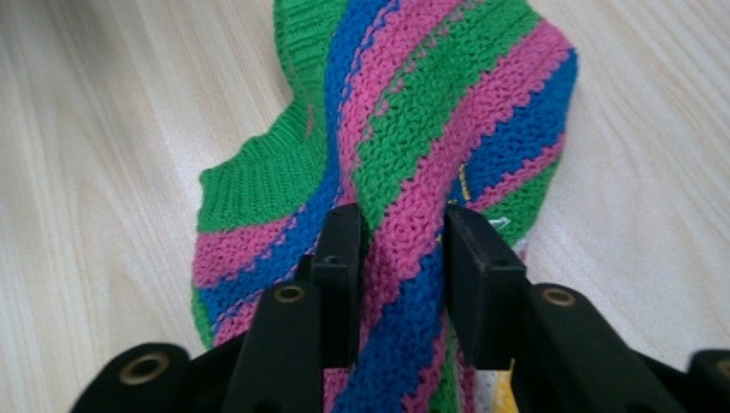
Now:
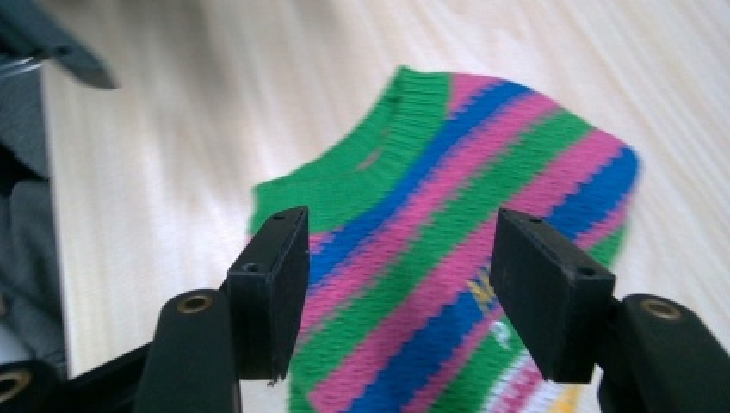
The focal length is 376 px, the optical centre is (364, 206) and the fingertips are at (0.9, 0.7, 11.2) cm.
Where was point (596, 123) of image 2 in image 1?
[544, 13]
